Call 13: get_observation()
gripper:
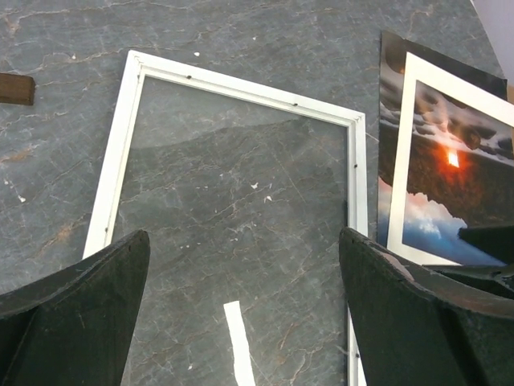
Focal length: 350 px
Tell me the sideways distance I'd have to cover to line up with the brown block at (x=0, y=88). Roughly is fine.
27 cm left
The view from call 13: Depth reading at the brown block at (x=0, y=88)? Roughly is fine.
38 cm
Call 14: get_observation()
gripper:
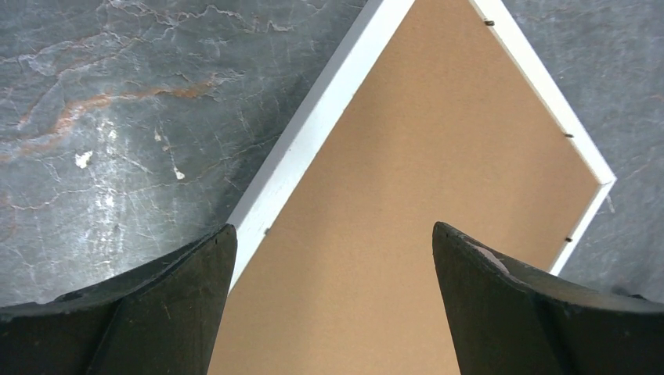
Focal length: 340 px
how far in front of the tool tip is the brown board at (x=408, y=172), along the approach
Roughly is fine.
9 cm
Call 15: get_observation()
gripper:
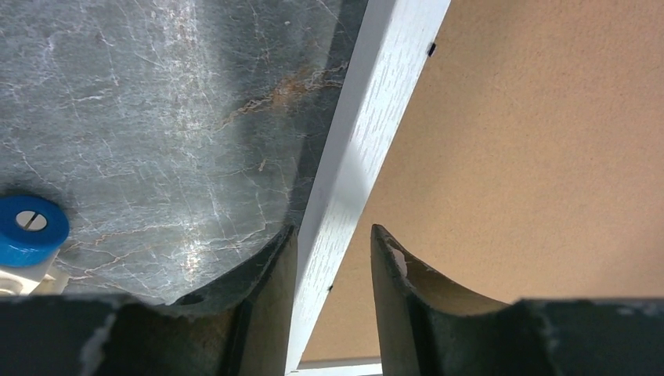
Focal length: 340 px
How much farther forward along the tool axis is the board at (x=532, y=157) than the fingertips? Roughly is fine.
4 cm
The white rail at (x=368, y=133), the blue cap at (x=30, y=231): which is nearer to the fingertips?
the white rail
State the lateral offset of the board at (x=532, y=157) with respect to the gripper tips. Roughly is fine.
10 cm right
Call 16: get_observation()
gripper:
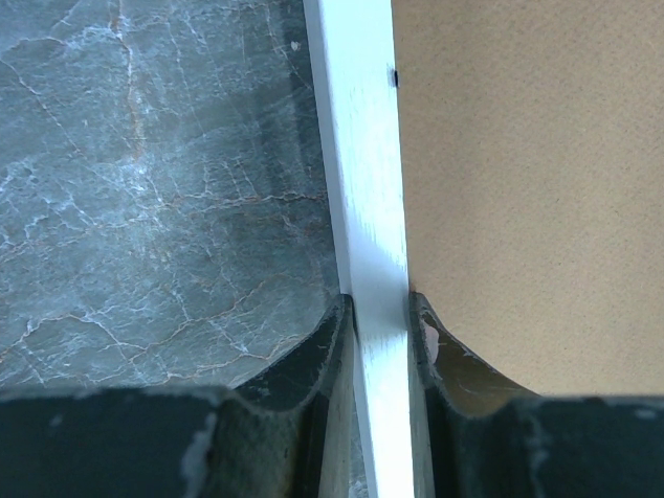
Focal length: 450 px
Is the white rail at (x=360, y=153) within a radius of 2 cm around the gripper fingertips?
no
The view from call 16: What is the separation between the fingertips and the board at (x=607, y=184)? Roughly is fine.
9 cm
